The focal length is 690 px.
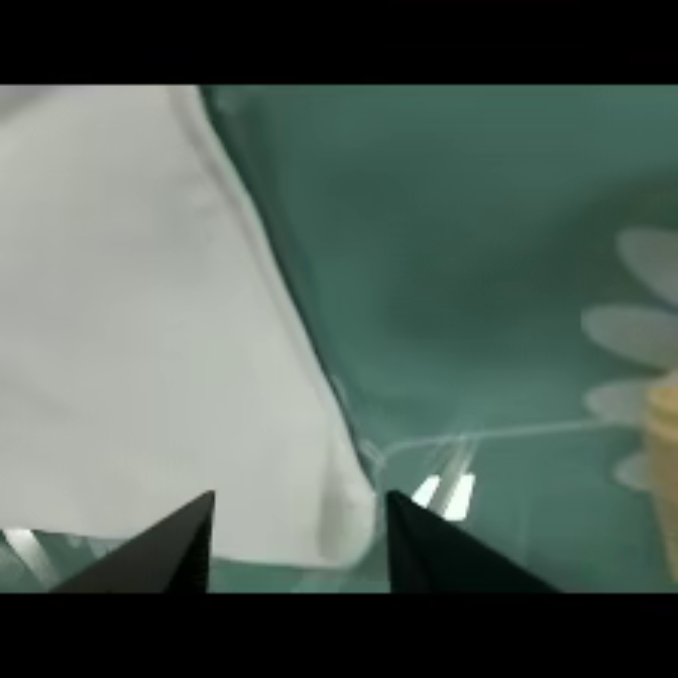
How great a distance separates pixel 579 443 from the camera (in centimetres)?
18.3

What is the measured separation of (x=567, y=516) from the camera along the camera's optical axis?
197 millimetres

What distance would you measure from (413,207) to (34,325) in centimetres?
20.5

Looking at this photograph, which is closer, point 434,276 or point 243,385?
point 434,276

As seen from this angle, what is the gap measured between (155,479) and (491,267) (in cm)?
20.1

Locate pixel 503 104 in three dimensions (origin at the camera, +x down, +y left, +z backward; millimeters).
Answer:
(-60, -46, -153)

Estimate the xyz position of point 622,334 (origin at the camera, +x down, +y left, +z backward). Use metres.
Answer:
(-0.010, -0.076, -0.162)

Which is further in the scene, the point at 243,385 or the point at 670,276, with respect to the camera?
the point at 243,385

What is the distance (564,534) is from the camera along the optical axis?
0.20 m

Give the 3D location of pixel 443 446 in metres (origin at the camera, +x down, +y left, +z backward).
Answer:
(0.021, -0.046, -0.212)

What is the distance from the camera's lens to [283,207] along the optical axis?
20.4 centimetres

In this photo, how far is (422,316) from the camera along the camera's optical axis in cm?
19.3

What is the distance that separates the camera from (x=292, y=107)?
0.19 m

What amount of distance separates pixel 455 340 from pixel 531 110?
6.3 cm

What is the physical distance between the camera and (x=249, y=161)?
20.3 centimetres

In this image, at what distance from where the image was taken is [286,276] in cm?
21.7

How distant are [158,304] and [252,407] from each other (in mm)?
52

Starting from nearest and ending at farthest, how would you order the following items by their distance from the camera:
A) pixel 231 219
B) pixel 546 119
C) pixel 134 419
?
pixel 546 119 < pixel 231 219 < pixel 134 419

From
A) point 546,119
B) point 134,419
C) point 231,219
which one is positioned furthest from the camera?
point 134,419

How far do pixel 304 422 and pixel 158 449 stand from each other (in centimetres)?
9.1

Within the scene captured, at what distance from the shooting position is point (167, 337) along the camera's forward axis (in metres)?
0.27

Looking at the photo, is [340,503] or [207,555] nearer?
[207,555]
